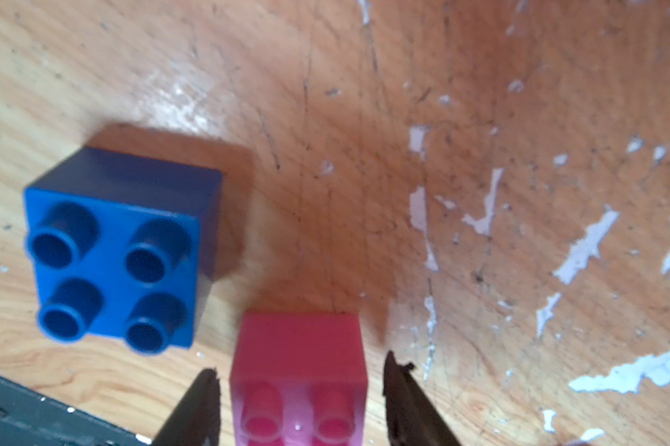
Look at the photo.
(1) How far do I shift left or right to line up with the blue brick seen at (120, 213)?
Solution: 3.3 cm left
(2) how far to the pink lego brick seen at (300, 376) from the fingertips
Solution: ~1.7 cm
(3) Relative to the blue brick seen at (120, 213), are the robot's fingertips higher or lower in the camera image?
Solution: lower
